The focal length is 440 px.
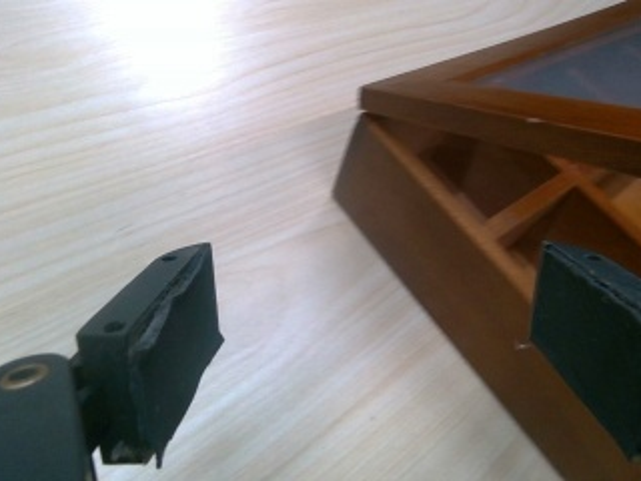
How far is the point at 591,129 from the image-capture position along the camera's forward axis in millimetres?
117

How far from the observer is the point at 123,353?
0.063m

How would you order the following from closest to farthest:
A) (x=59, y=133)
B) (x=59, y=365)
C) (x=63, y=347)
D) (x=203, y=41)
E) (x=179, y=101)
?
(x=59, y=365) < (x=63, y=347) < (x=59, y=133) < (x=179, y=101) < (x=203, y=41)

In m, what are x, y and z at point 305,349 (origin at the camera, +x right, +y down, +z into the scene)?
(-0.006, 0.043, 0.170)

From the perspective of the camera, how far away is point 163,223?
0.186 meters

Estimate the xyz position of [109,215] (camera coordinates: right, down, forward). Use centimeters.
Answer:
(-8.8, -1.0, 18.3)

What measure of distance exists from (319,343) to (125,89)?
161mm

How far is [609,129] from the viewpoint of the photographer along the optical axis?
0.382 ft

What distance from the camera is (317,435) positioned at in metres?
0.154

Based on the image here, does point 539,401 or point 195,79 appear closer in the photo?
point 539,401

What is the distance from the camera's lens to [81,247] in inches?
6.83

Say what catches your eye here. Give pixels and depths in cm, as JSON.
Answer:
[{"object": "lifted lid", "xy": [557, 107], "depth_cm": 12.9}]

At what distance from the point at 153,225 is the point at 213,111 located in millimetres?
75

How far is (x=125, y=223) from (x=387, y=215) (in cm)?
11.1

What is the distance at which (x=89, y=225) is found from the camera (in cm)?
17.9

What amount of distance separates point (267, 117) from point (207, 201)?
0.209 feet

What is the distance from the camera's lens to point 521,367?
159 millimetres

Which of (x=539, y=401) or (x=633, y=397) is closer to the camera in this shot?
(x=633, y=397)
